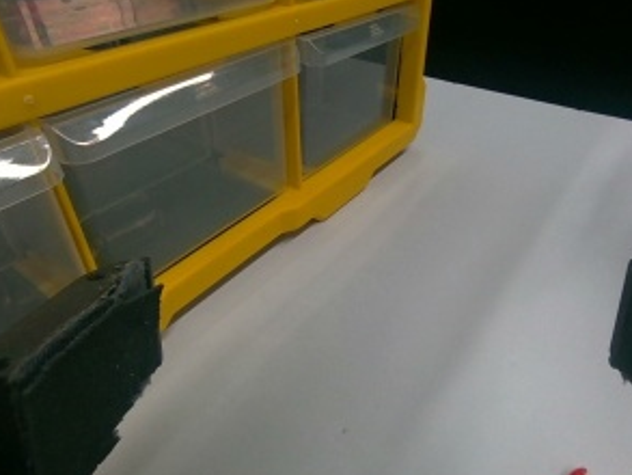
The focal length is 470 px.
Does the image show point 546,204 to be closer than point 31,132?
No

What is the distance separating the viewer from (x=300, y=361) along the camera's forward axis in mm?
203

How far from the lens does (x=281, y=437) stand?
0.18m

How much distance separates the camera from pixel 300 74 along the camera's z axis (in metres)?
0.24

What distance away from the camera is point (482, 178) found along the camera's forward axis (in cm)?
32.2

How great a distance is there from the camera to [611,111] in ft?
1.37

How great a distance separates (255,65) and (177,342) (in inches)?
4.94

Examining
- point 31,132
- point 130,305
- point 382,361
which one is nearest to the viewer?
point 130,305

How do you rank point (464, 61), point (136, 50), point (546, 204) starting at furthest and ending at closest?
point (464, 61) > point (546, 204) > point (136, 50)

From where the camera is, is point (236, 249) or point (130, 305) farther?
point (236, 249)

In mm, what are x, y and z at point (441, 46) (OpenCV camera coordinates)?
(132, -200, 485)

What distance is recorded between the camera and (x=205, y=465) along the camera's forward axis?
0.551ft

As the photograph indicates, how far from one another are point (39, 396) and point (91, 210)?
0.13 m

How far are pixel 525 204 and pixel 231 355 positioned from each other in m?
0.21

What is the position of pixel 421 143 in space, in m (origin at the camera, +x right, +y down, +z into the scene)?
(0.083, -0.073, 0.364)

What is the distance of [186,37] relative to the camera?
17.4 cm

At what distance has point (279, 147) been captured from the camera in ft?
0.82

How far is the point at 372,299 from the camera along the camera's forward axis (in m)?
0.23

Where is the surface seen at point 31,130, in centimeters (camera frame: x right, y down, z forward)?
(-8.2, -3.1, 13.9)

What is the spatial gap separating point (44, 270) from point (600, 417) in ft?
0.71

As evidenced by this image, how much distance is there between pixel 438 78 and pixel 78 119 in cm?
42.7

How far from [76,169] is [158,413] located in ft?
0.32

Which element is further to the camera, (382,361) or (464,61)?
(464,61)
